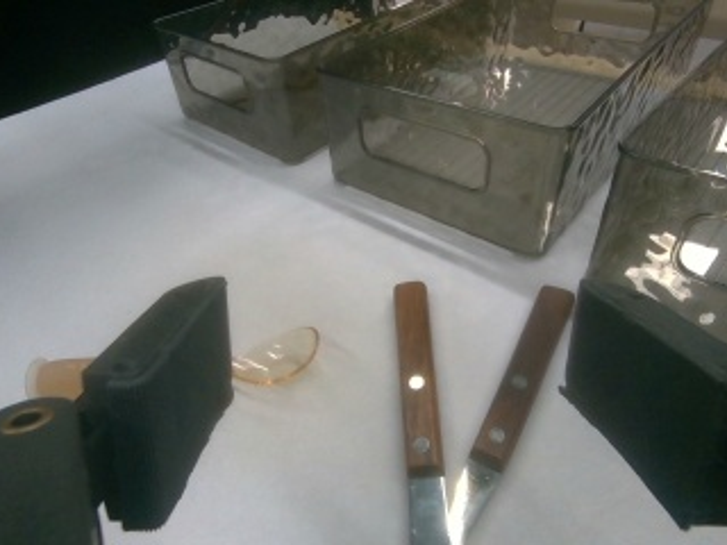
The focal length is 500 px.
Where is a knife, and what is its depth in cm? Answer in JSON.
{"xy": [510, 409], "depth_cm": 19.1}
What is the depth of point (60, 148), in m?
0.41
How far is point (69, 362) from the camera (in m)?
0.23
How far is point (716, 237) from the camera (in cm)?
26.4
